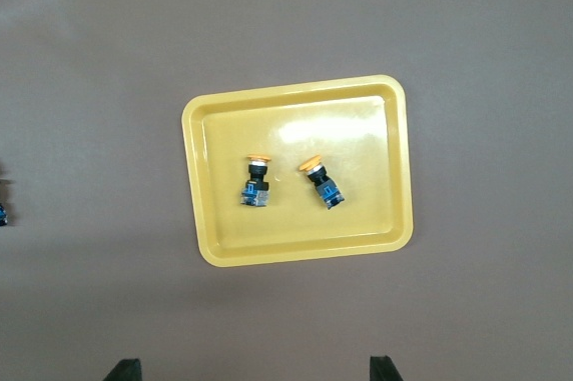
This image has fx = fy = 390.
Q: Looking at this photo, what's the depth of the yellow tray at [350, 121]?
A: about 59.8 centimeters
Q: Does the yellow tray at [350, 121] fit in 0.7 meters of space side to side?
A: yes
